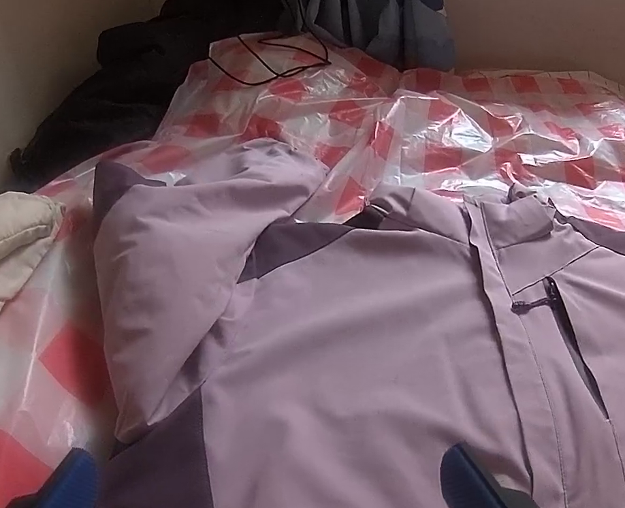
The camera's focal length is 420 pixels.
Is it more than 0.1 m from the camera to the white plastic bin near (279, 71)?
No white plastic bin in this image
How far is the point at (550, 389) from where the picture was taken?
0.240 m
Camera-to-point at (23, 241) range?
0.270 m
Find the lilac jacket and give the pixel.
(371, 423)
